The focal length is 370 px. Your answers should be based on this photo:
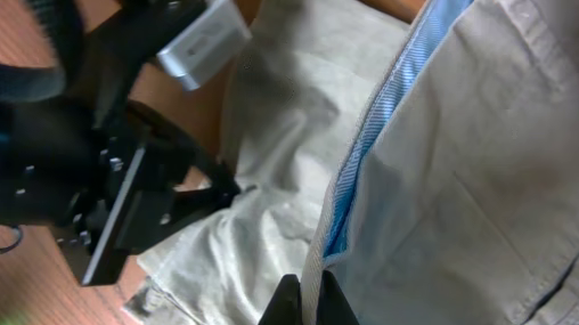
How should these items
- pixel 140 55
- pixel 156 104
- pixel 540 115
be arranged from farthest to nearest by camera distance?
pixel 156 104 > pixel 540 115 > pixel 140 55

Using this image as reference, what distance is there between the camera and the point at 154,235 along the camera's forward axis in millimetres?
176

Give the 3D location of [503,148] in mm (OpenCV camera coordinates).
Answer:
(127, -8, 212)

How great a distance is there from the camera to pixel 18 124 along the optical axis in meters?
0.135

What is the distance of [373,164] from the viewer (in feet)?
0.752

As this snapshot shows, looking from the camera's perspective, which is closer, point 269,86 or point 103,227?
point 103,227

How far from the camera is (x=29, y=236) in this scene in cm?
29.4

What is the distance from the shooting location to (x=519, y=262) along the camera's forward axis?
0.206 m

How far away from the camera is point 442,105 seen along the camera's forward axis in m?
0.220

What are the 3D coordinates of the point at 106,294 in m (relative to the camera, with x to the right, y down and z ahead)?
(-0.134, 0.097, 0.274)

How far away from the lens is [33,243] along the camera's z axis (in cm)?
29.3

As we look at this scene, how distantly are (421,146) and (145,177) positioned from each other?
157 millimetres

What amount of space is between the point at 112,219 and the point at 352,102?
153mm

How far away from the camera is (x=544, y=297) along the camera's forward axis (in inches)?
7.89

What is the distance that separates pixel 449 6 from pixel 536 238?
0.145 meters

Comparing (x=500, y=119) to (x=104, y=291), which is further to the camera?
(x=104, y=291)

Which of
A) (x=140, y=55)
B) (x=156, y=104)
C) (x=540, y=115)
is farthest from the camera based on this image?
(x=156, y=104)

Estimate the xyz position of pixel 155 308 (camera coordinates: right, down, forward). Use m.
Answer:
(-0.093, 0.102, 0.260)

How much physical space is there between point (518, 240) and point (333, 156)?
4.68 inches

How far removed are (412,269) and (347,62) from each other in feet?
0.446

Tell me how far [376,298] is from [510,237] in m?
0.087

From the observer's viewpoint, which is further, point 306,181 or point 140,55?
point 306,181

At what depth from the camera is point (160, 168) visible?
154 mm
